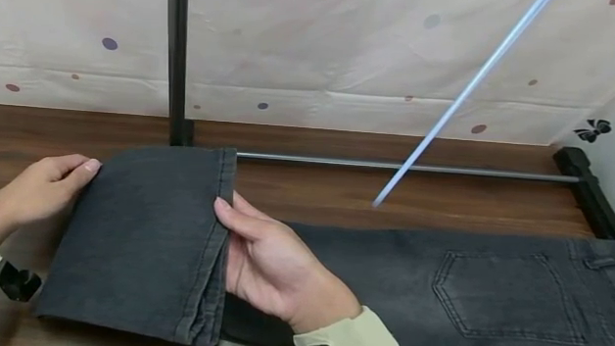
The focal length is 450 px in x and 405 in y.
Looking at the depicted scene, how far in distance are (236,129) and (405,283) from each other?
12.92 inches

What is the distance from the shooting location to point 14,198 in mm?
404

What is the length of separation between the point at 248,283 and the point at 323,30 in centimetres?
32.7

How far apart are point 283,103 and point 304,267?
339 millimetres

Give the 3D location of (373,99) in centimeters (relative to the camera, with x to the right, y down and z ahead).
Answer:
(9.1, -11.6, 67.2)

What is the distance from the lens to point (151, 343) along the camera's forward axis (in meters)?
0.488

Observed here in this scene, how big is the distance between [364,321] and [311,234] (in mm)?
196

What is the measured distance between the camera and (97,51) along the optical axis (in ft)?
1.746

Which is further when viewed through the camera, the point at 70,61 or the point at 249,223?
the point at 70,61

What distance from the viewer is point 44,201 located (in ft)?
1.373

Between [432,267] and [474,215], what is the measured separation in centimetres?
13.0

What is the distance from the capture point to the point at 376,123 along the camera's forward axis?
70.3cm

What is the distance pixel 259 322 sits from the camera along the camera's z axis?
51.3cm

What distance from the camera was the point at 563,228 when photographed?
0.687 meters

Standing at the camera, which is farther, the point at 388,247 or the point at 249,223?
the point at 388,247

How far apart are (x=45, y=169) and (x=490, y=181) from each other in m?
0.619

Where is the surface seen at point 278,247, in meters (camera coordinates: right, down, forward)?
(-0.025, 0.068, 0.384)

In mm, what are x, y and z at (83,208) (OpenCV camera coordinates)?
(-247, 46, 472)

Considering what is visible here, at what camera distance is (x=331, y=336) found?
1.263 feet

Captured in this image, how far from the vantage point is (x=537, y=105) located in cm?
70.8
